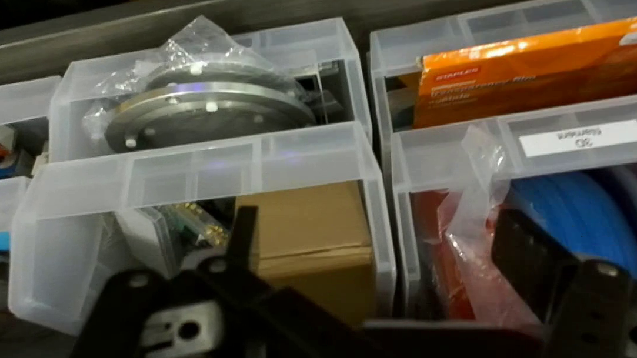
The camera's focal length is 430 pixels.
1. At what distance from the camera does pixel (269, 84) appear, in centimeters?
~36.1 cm
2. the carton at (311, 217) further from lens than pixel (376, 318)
no
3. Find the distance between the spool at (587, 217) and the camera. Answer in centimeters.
~33.3 cm
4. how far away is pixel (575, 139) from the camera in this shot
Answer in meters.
~0.308 m
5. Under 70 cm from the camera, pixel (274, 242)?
yes
